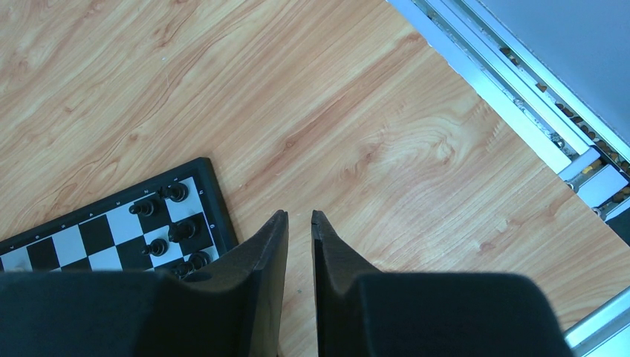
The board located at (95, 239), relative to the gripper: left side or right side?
That's left.
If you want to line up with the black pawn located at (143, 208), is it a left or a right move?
Left, judging by the image.
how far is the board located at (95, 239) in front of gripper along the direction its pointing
About 67 mm.
